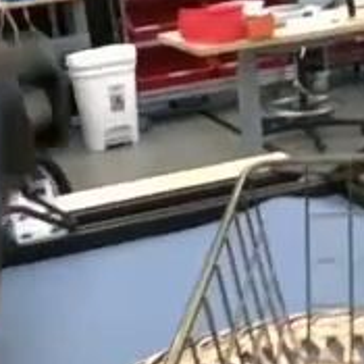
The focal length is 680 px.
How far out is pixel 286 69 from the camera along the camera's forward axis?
12.735 ft

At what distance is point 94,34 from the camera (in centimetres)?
393.8

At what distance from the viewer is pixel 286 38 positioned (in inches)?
95.11

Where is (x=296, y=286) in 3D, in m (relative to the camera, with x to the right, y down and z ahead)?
(0.084, 0.079, 0.517)

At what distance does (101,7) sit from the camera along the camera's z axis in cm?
392.7

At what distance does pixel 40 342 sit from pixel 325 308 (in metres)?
0.204

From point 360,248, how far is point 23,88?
384 millimetres

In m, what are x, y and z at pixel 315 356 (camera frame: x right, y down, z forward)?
(0.082, 0.109, 0.425)

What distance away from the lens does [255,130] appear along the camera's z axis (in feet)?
9.729

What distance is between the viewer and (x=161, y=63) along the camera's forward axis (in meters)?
3.917

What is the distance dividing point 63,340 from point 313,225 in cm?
25.3

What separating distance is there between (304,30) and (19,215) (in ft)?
6.500

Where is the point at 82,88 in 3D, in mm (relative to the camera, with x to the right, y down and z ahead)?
(-539, -495, 3596)

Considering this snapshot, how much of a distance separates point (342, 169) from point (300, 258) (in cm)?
17.5

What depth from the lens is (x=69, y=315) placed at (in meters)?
0.506

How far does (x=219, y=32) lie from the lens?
8.126 feet

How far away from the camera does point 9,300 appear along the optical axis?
0.539 m
